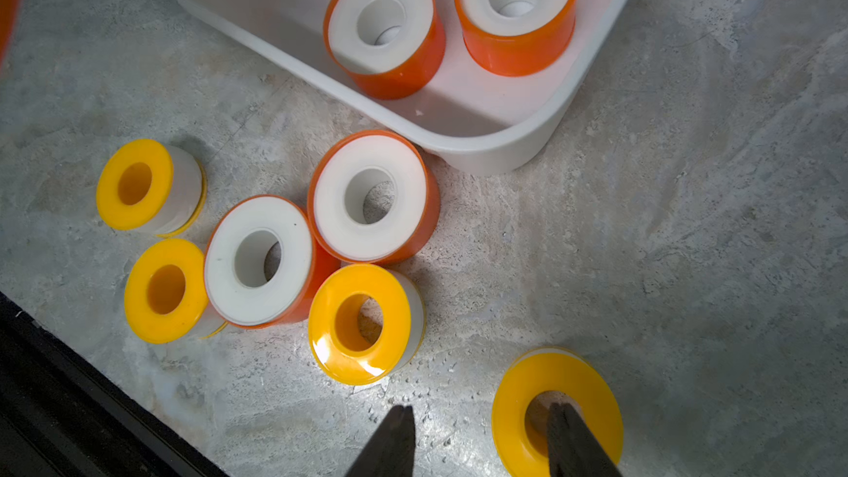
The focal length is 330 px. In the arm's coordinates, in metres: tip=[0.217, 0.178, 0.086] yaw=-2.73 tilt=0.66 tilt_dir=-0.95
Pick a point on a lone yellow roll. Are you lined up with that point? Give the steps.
Lone yellow roll: at (603, 427)
Spot straight below the gripper: (499, 365)
Gap right in the picture ≈ 0.047 m
Gap up in the picture ≈ -0.017 m
Picture right, in the arm's axes = (cos(yaw), sin(yaw)) = (cos(-2.73), sin(-2.73)) = (-0.916, -0.400)
Picture up, in the arm's axes = (-sin(yaw), cos(yaw)) = (0.400, -0.916)
Move = gap right × picture right + gap up × picture up = 0.047 × (-0.916, -0.400) + (-0.017) × (0.400, -0.916) = (-0.050, -0.003) m
Target = tip + move = (0.217, 0.178) + (-0.050, -0.003) = (0.167, 0.175) m
Distance to move = √((-0.050)² + (-0.003)²) = 0.050 m
Lined up (within 0.02 m)? 0.050 ≥ 0.02, so no
